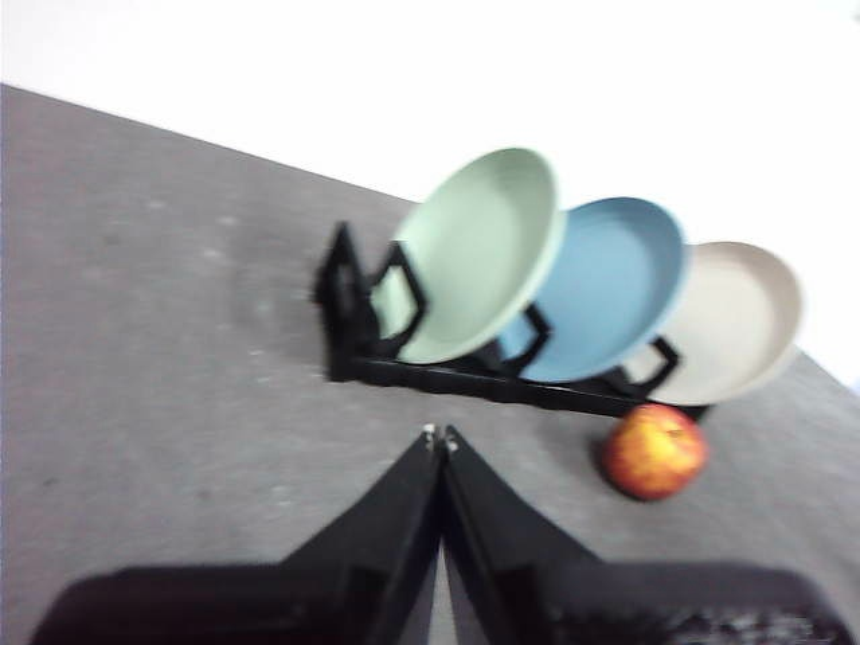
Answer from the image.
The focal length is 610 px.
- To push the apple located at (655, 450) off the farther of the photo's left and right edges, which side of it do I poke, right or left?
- right
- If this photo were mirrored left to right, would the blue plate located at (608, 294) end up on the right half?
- no
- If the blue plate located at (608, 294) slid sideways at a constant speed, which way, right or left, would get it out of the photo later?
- left
